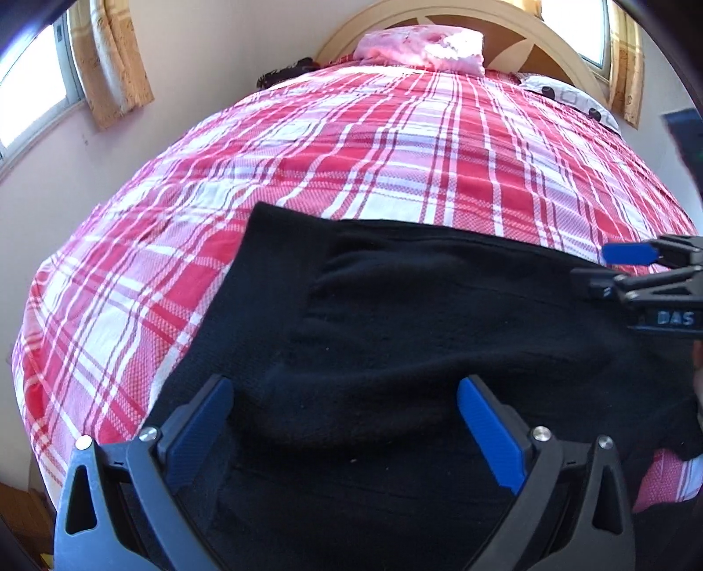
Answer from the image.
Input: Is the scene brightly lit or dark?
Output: Bright
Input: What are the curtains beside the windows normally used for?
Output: They are used to block light and give privacy.
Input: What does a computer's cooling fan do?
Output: It moves air through the computer to carry heat away from its parts.
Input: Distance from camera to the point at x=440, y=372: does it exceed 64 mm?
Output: yes
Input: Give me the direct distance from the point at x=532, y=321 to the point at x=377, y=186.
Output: Just about 153 mm.
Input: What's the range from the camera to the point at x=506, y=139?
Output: About 257 mm.
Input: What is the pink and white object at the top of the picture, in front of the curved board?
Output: A pillow
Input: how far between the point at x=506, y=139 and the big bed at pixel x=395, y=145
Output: I'd say 165 mm.
